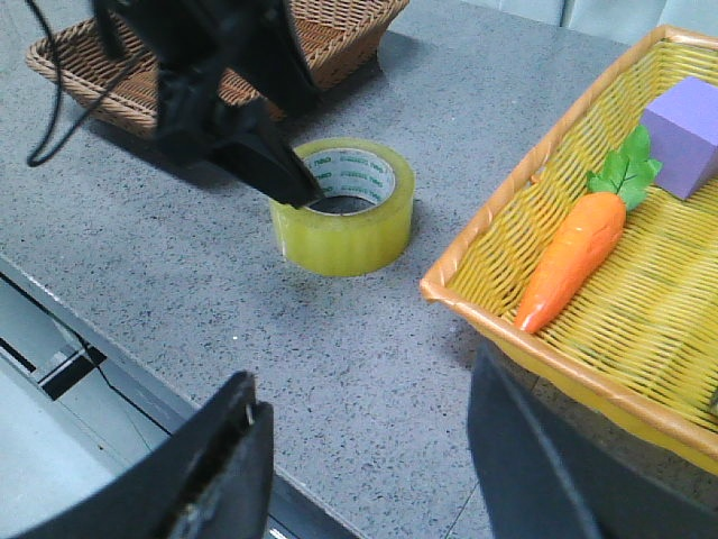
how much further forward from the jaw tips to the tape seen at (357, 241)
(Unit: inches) 10.6
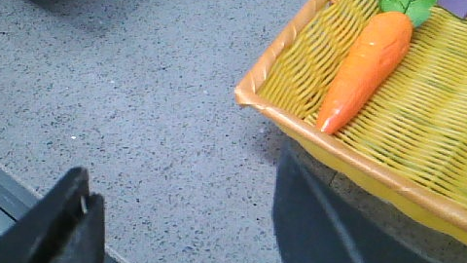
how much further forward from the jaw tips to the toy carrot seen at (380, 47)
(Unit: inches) 10.4
